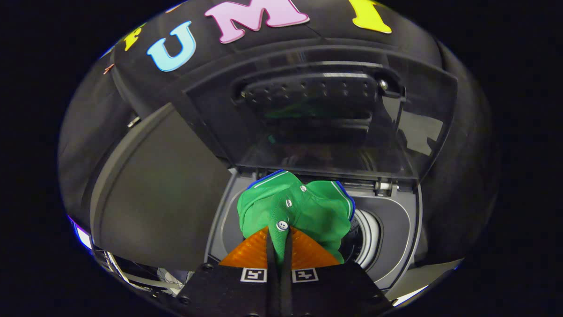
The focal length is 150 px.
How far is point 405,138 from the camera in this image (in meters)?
0.134

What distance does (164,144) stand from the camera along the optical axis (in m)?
0.207

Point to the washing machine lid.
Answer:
[325,118]

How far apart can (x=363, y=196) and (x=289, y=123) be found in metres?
0.158

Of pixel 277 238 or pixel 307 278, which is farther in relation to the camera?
pixel 277 238

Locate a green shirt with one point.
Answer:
[301, 210]

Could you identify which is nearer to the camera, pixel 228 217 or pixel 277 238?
pixel 277 238

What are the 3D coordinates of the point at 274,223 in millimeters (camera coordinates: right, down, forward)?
(-6, 64, 121)

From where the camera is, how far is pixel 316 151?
0.200 m

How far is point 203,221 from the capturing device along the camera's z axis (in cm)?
25.2

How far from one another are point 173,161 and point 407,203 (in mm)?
393

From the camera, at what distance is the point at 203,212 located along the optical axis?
0.257 meters

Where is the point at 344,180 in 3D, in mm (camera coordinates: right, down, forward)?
(96, 37, 218)

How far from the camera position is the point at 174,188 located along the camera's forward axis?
0.714 ft

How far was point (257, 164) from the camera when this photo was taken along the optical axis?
26.8 centimetres

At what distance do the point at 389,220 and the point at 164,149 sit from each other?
0.398 meters

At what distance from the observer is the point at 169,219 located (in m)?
0.194

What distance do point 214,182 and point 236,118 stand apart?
0.164 meters

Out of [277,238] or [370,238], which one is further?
[370,238]
